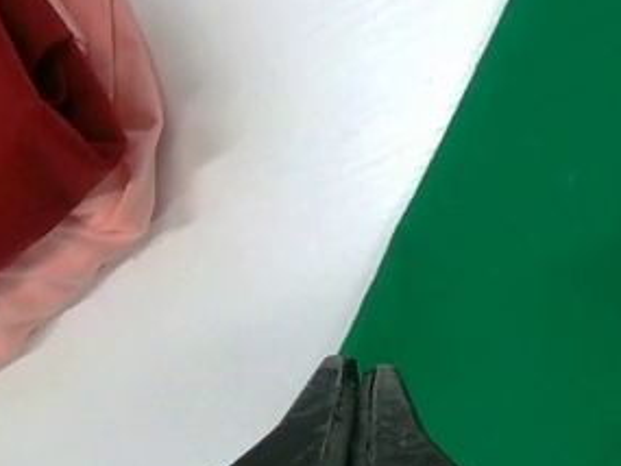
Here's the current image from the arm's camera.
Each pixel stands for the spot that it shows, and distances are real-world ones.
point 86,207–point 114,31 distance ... 6.0 centimeters
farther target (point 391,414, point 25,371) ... point 25,371
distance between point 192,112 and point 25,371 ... 13.0 centimeters
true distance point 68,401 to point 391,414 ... 24.9 centimeters
